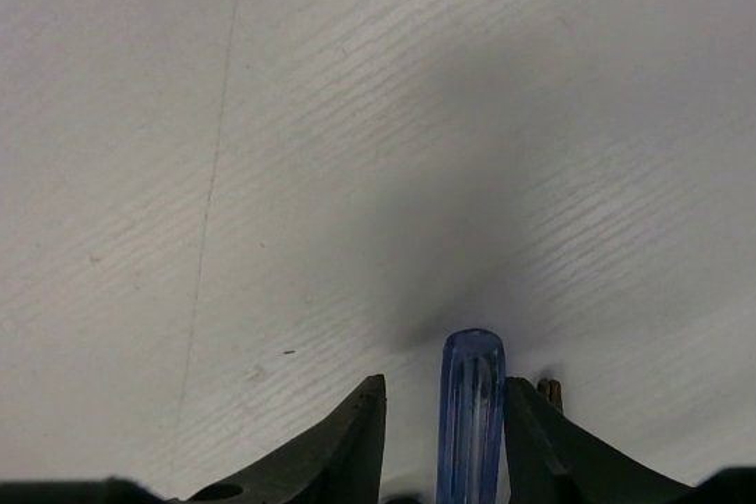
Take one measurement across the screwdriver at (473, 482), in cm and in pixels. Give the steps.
Physical span ≈ 1.8 cm
Opposite edges: (438, 481), (496, 484)
Apparent span = √((496 - 438)² + (484 - 481)²) = 58 px
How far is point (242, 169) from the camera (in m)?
0.144
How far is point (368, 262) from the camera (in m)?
0.153
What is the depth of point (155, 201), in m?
0.147
